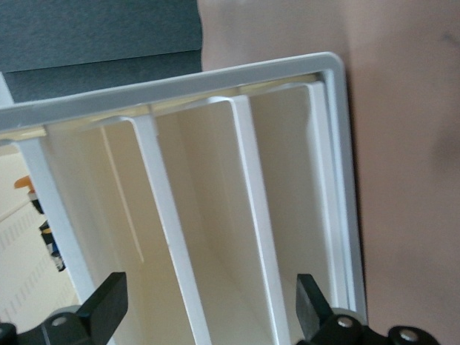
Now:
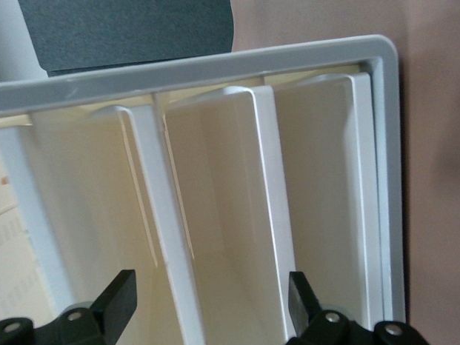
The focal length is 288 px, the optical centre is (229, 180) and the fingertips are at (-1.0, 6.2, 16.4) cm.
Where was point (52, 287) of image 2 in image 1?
[74, 272]
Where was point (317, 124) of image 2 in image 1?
[284, 123]
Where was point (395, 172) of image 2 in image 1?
[348, 159]
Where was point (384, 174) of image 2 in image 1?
[340, 162]
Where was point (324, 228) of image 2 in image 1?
[295, 210]
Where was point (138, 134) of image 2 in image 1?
[140, 139]
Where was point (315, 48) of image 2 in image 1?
[279, 64]
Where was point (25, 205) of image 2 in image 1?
[49, 203]
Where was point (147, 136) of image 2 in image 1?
[149, 141]
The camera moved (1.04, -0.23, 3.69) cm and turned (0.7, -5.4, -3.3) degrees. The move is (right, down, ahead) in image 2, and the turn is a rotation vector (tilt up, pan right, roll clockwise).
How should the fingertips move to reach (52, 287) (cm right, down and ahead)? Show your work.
Match in image 1: (74, 272)
Lens distortion: small
Without the rotation = (74, 272) rotated by (-0.7, 5.4, 3.3) degrees = (102, 264)
Shift in x = 102 - 52 = 50 px
Pixels from centre = 102 - 229 = -127 px
Depth = (focal length * move right - pixels from centre * move ahead) / shift = (288 * 1.04 - (-127) * 3.69) / 50 = (299.52 - (-468.63)) / 50 = 768.15 / 50 = 15.4 cm
Right of the camera: about -9.6 cm
Down from the camera: about 5.8 cm
Offset = (right, down, depth) - fingertips = (-9.6, 5.8, 15.4) - (-1.0, 6.2, 16.4) = (-8.6, -0.4, -1.0) cm
Is that point where the fingertips would close? no
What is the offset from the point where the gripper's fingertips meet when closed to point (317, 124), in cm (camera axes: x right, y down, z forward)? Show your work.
Match in image 1: (284, 123)
Lens distortion: small
Without the rotation = (284, 123) rotated by (-0.7, 5.4, 3.3) degrees = (316, 129)
Shift in y = 129 - 124 = 5 px, too small to triangulate
Depth by eye: about 24.1 cm
Right of the camera = (x - centre x) * depth / focal length = (317 - 229) * 24.1 / 288 = 7.4 cm
Down from the camera = (y - centre y) * depth / focal length = (124 - 180) * 24.1 / 288 = -4.7 cm
Offset = (right, down, depth) - fingertips = (7.4, -4.7, 24.1) - (-1.0, 6.2, 16.4) = (8.4, -10.9, 7.7) cm
Is that point where the fingertips would close? no
